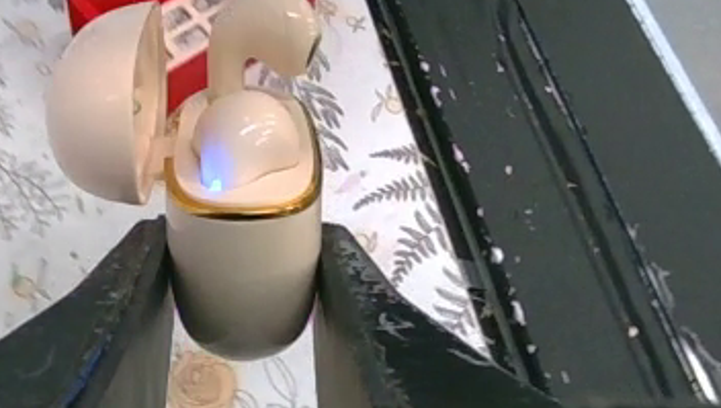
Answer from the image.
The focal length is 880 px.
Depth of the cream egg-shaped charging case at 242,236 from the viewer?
0.115 m

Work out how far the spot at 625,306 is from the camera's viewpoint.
0.385 m

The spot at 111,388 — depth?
0.084 m

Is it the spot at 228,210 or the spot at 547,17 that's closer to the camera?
the spot at 228,210

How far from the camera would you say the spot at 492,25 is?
0.446 m

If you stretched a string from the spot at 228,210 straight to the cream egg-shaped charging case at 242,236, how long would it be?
0.004 m

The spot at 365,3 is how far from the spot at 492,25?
0.065 m

